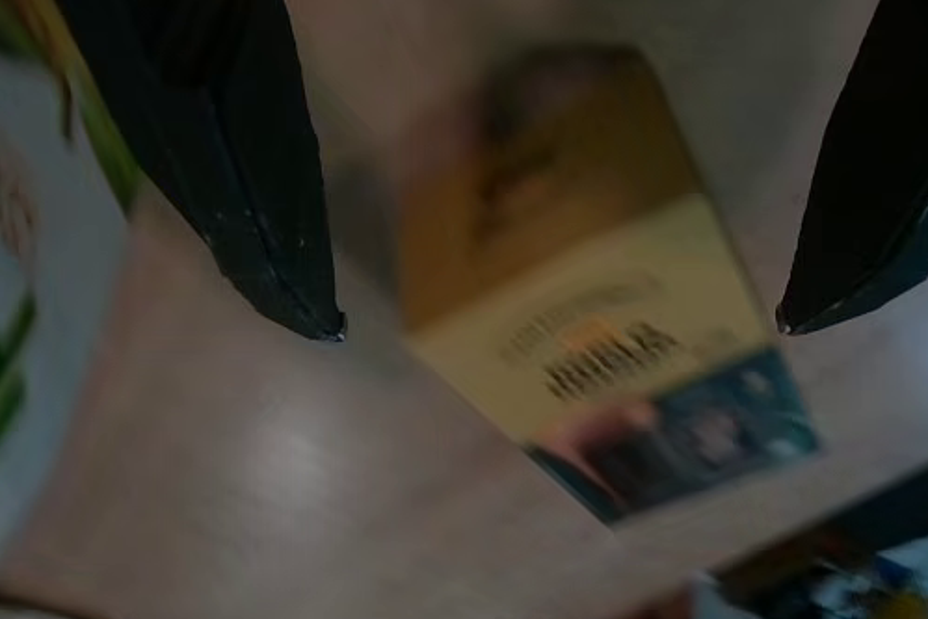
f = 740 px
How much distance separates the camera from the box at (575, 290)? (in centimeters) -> Roughly 18.7 cm.
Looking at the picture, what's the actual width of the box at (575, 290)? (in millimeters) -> About 83 mm, judging by the image.
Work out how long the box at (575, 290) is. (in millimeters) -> 155 mm or so.
